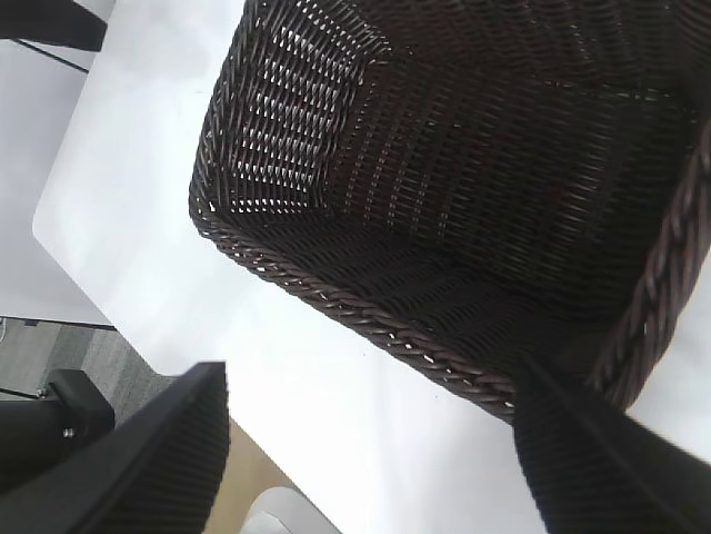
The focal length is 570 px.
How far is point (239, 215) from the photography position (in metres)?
0.382

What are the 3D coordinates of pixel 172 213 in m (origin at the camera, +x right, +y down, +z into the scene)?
(-0.186, -0.042, 0.571)

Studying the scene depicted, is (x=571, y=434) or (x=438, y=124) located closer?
(x=571, y=434)

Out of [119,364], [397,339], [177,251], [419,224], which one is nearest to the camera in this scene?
[397,339]

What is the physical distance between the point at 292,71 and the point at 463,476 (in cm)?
28.5

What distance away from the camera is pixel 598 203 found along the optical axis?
0.309m

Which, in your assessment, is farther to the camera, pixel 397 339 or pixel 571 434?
pixel 397 339

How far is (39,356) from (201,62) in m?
2.053

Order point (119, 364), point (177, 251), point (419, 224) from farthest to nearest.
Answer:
1. point (119, 364)
2. point (177, 251)
3. point (419, 224)

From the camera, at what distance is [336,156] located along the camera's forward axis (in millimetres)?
425

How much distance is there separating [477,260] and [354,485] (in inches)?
6.43

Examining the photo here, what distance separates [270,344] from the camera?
440 millimetres

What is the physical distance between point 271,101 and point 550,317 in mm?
236

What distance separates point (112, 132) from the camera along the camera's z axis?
0.692 m

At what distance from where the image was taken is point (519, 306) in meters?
0.300

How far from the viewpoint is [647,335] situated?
162 millimetres

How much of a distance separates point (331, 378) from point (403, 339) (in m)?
0.184

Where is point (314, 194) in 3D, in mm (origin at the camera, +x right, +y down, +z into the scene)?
(-33, -46, 427)

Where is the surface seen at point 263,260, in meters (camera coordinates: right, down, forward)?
(-0.051, 0.003, 0.305)

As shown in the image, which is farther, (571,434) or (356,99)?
(356,99)

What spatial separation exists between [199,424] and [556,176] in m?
0.274

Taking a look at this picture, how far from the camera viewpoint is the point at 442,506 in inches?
12.89

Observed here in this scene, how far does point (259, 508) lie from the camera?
1.381ft
